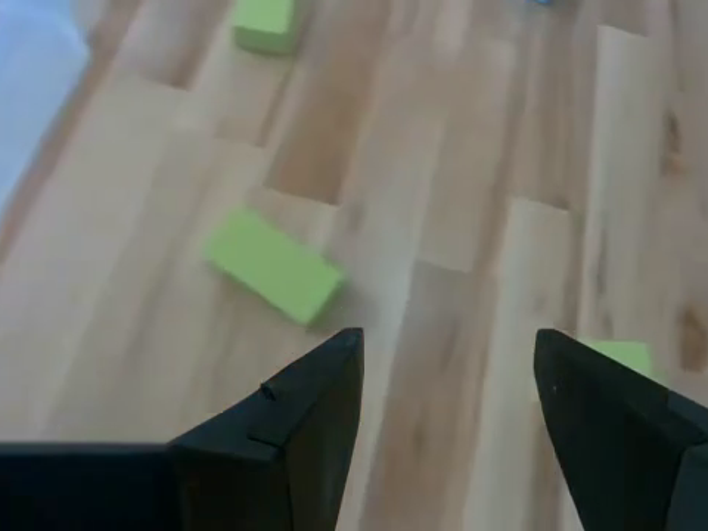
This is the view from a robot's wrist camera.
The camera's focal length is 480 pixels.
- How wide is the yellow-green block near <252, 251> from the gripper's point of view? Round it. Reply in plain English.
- Probably around 0.03 m.
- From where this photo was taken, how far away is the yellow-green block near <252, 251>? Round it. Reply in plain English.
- I'd say 0.21 m.
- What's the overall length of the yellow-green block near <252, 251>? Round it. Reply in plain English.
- around 0.06 m
